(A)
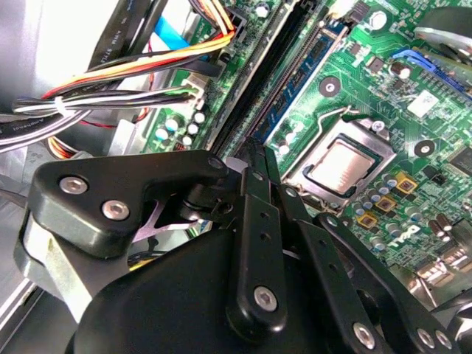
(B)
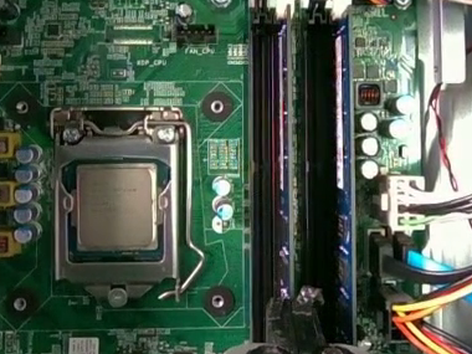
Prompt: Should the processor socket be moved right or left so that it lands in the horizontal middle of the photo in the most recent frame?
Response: Right.

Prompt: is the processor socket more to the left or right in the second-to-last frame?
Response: Right.

